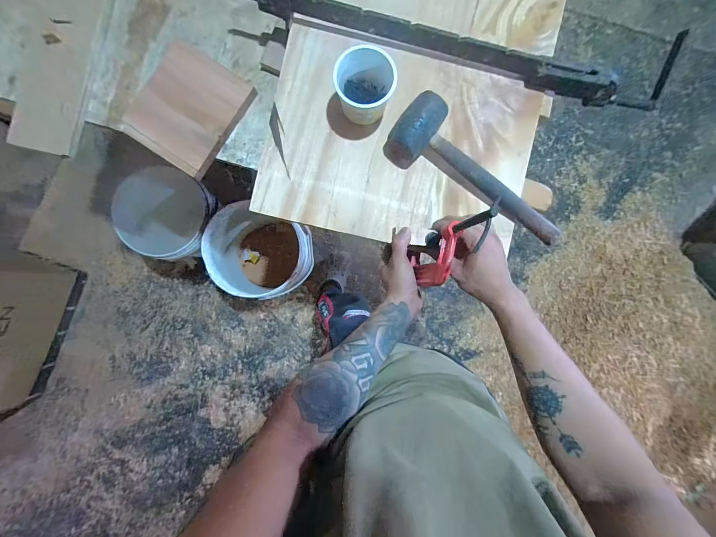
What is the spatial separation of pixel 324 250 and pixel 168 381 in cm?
88.3

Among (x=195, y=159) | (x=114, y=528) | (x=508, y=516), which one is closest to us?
(x=508, y=516)

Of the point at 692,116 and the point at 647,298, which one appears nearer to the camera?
the point at 647,298

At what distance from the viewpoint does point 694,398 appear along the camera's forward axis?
1.261m

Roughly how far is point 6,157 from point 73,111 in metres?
1.069

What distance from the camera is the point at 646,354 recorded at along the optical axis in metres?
1.232

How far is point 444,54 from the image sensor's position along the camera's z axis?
52.5 cm

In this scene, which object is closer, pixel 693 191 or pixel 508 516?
pixel 508 516

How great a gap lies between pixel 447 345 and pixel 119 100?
4.387 ft

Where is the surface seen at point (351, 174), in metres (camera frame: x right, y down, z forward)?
(-0.011, -0.165, 0.531)

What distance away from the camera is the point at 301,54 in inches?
21.15

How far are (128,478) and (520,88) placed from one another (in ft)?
6.252

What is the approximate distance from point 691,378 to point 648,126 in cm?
112.5

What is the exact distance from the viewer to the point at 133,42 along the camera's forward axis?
596mm

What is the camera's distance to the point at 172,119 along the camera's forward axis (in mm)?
542

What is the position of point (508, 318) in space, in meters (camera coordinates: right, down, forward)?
(0.216, 0.072, 0.434)

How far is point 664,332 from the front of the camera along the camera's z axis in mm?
1232

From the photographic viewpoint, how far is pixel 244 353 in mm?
1348

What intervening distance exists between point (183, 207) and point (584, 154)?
1779mm

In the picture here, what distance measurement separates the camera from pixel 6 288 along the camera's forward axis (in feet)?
3.649

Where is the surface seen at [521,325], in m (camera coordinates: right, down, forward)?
(0.229, 0.080, 0.424)

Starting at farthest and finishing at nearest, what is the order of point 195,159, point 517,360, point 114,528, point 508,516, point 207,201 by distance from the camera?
point 114,528, point 207,201, point 195,159, point 517,360, point 508,516

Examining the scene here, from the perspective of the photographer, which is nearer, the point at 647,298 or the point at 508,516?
the point at 508,516
